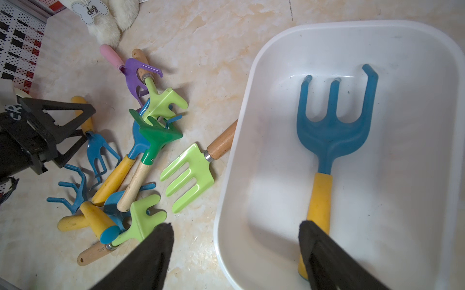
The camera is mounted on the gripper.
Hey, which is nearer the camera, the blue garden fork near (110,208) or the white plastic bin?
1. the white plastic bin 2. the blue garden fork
1. the white plastic bin
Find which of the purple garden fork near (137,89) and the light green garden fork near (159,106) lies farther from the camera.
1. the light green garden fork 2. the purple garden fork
2. the purple garden fork
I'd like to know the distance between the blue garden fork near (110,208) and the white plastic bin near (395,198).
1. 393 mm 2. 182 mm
1. 393 mm
